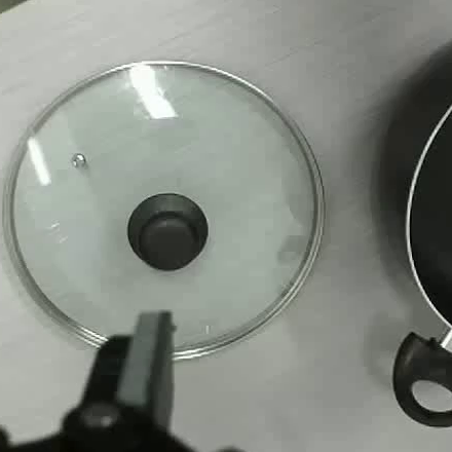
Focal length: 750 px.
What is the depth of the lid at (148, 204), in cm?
58.8
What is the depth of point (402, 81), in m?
0.570
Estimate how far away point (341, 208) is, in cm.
60.7
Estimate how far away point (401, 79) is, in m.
0.569
